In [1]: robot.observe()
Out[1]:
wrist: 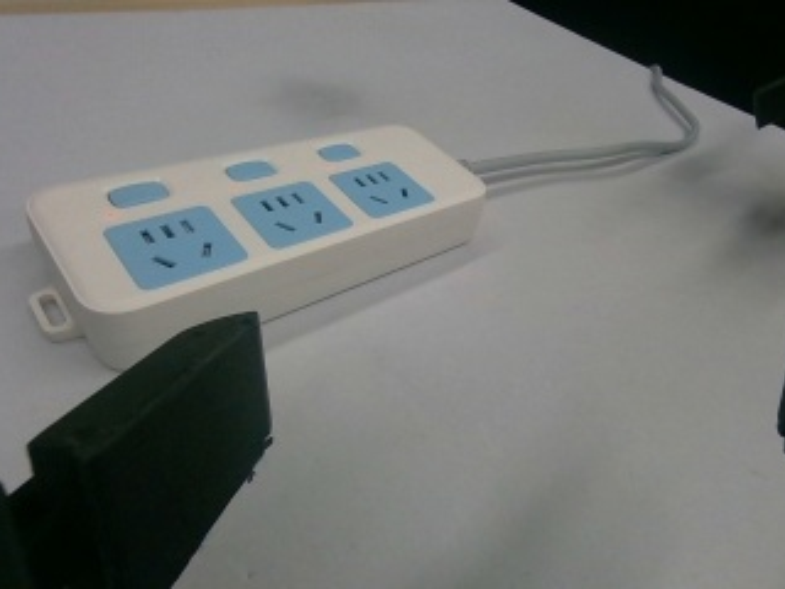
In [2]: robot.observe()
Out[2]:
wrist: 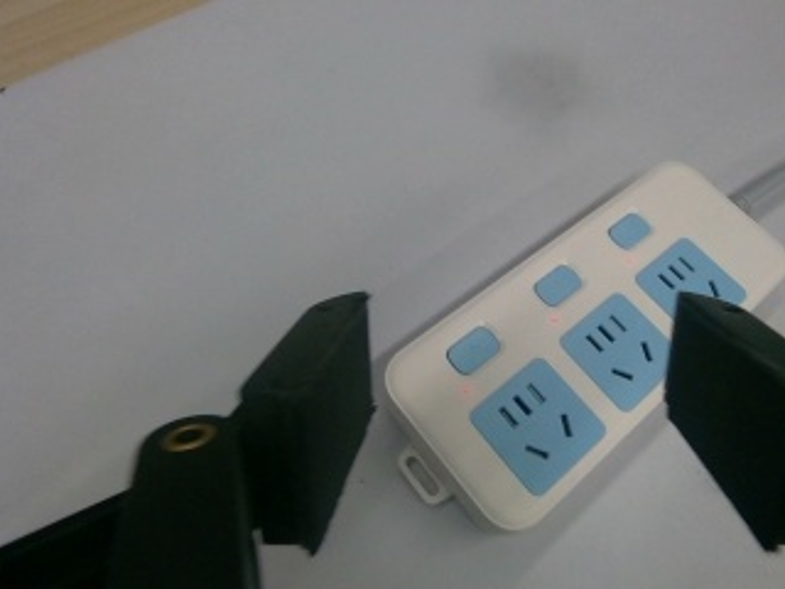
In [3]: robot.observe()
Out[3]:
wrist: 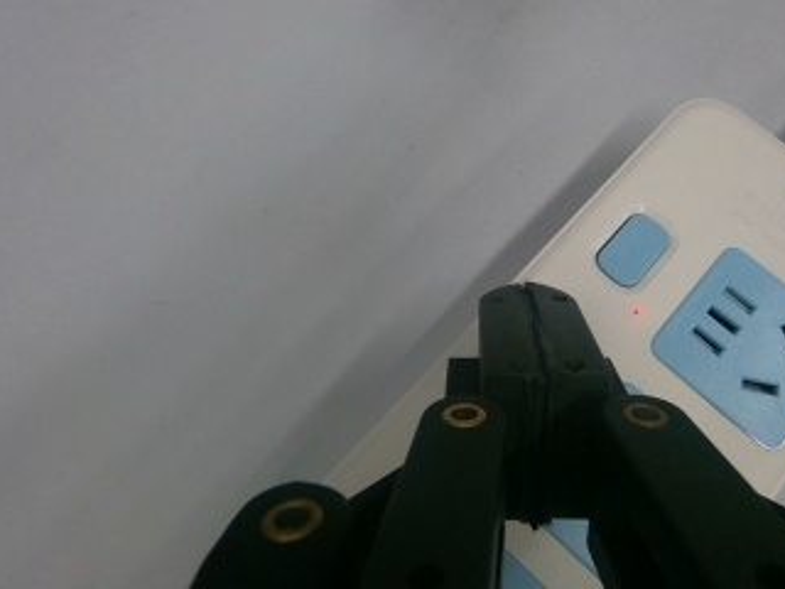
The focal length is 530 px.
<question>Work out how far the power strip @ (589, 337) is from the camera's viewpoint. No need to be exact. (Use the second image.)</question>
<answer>From where the picture was taken, the power strip @ (589, 337) is about 0.19m away.</answer>
